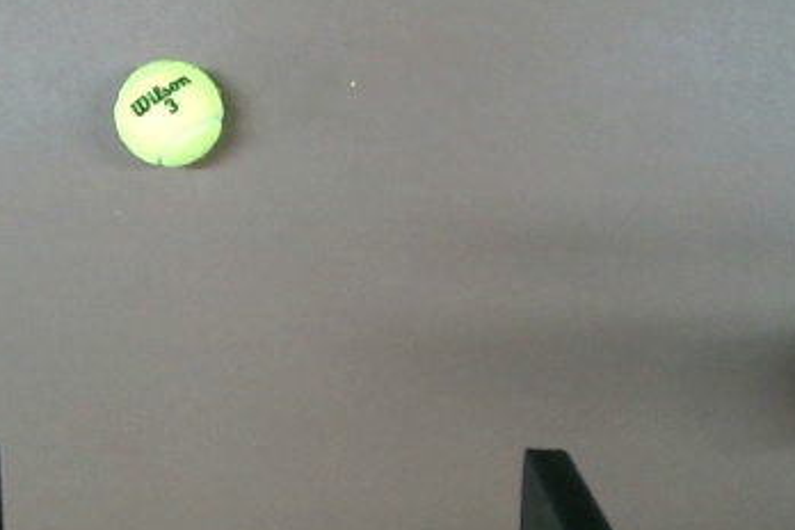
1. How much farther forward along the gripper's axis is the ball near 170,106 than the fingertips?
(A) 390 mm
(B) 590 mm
A
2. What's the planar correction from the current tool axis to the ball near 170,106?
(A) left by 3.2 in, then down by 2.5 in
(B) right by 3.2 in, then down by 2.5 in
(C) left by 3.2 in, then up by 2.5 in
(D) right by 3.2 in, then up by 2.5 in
C
